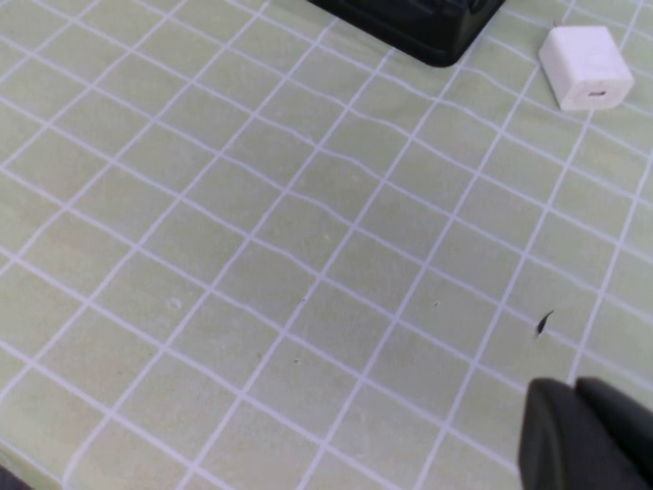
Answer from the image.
Comparing the spot at pixel (501, 187) and the spot at pixel (100, 440), the smaller distance from the camera belongs to the spot at pixel (100, 440).
The additional distance from the camera to the charger @ (587, 66), beyond the spot at pixel (533, 429), is 12.2 inches.
The image puts the spot at pixel (555, 204) at a depth of 15.6 inches.
From the lens, the spot at pixel (139, 414) is about 11.7 inches away.
Given the spot at pixel (607, 399) and the spot at pixel (388, 102), the farther one from the lens is the spot at pixel (388, 102).
The actual distance between the spot at pixel (533, 429) and the charger @ (587, 66) is close to 14.8 inches.
The estimated distance from the spot at pixel (555, 204) to the spot at pixel (501, 187) is 1.4 inches.
The estimated distance from the spot at pixel (607, 399) to the spot at pixel (139, 414) is 9.5 inches.
